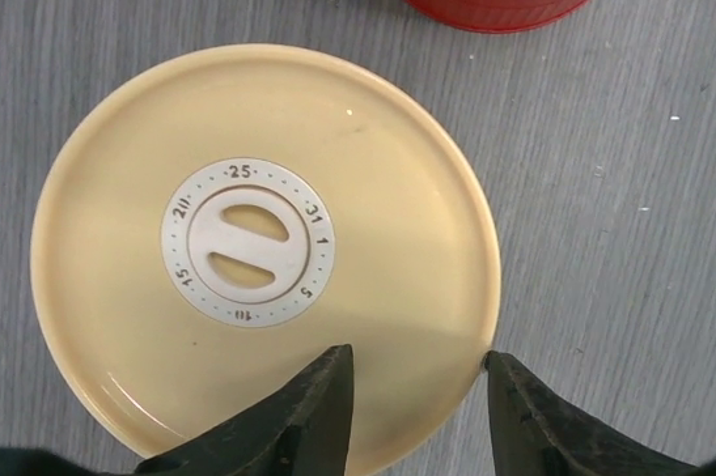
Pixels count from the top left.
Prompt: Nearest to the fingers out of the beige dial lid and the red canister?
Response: beige dial lid

